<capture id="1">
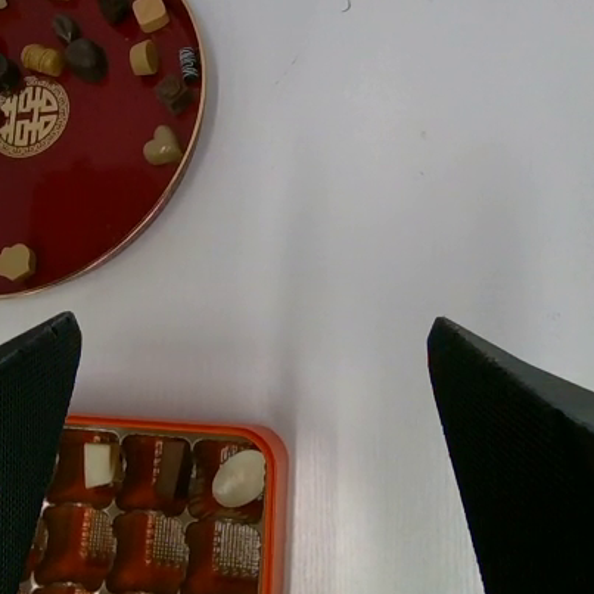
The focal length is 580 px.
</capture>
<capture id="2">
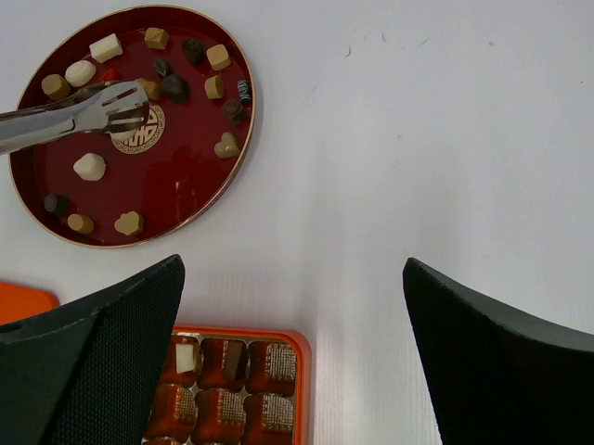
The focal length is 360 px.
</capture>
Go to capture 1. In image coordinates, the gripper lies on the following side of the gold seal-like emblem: right.
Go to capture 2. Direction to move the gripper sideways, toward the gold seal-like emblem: left.
